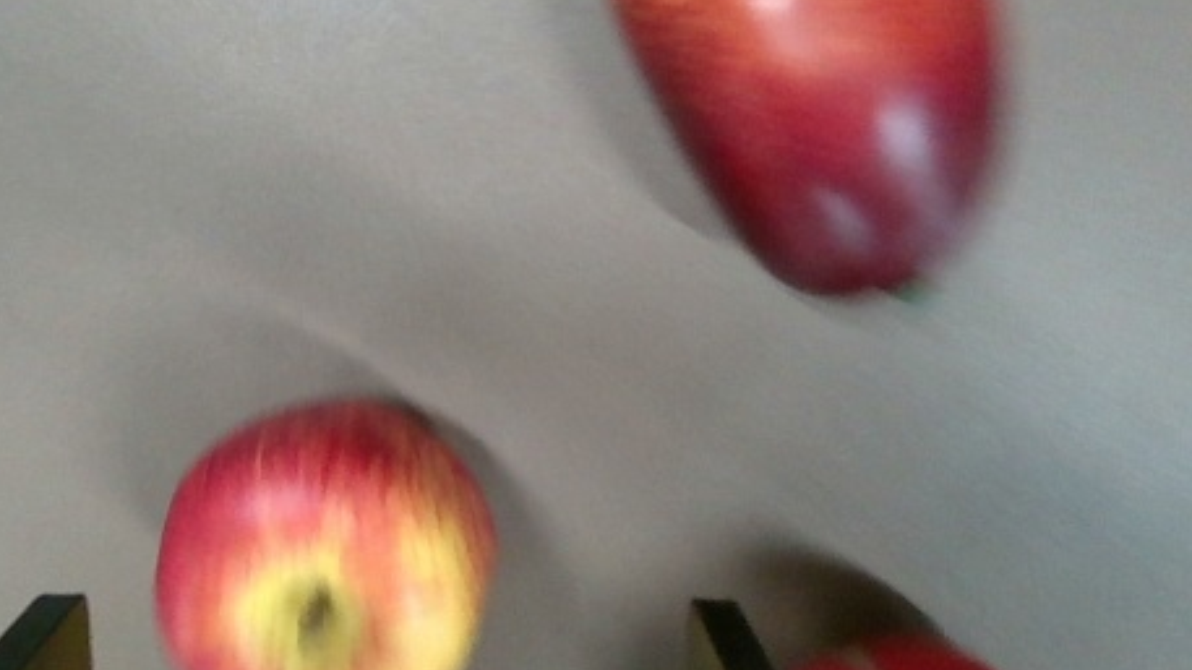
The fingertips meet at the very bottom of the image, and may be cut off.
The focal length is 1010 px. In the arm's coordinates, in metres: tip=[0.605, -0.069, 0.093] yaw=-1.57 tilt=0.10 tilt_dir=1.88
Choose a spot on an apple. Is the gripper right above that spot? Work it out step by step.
Apple: at (329, 535)
Where the gripper would land: (419, 556)
Gap right in the picture ≈ -0.018 m
Gap up in the picture ≈ 0.005 m
Picture right, in the arm's axes = (cos(yaw), sin(yaw)) = (cos(-1.57), sin(-1.57)) = (0.001, -1.000)
Picture up, in the arm's axes = (-sin(yaw), cos(yaw)) = (1.000, 0.001)
Move = gap right × picture right + gap up × picture up = -0.018 × (0.001, -1.000) + 0.005 × (1.000, 0.001) = (0.005, 0.018) m
Goal = tip + move = (0.605, -0.069) + (0.005, 0.018) = (0.610, -0.051) m
Length of the move = √(0.005² + 0.018²) = 0.019 m
Lined up (within 0.02 m)? 0.019 < 0.02, so yes
